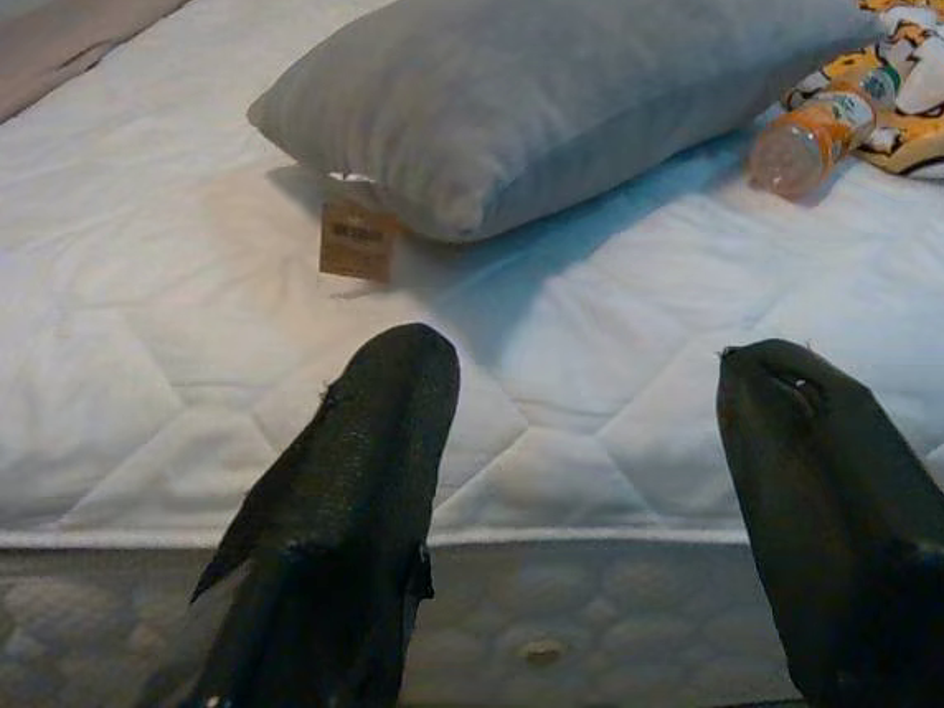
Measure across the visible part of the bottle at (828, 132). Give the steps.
Real size ≈ 4.6 cm
Endpoints: (802, 106), (847, 151)
Apparent size = √((847 − 802)² + (151 − 106)²) = 64 px
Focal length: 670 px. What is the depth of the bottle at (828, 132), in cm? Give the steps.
Distance = focal length × real size ÷ apparent size = 670 × 4.6 ÷ 64 = 48.2 cm
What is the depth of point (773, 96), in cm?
49.4
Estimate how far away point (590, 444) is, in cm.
36.8
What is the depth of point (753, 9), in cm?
45.3
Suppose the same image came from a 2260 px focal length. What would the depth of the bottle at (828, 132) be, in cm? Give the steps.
Distance = focal length × real size ÷ apparent size = 2260 × 4.6 ÷ 64 = 162.4 cm
